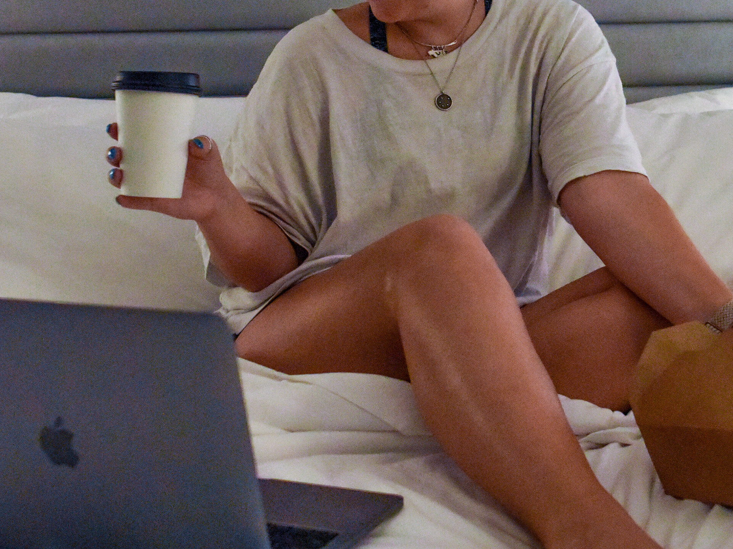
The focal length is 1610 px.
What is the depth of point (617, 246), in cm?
162.4
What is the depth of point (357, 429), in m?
1.442
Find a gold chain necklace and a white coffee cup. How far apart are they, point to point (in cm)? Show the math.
Gold chain necklace: at (441, 51), depth ≈ 175.0 cm
White coffee cup: at (154, 129), depth ≈ 140.0 cm
Difference in the image plane ≈ 27.0 cm
Depth difference = 175.0 - 140.0 = 35.0 cm
Distance = √(difference in the image plane² + depth difference²) = √(27.0² + 35.0²) = 44.2 cm
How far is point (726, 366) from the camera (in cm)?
131.0
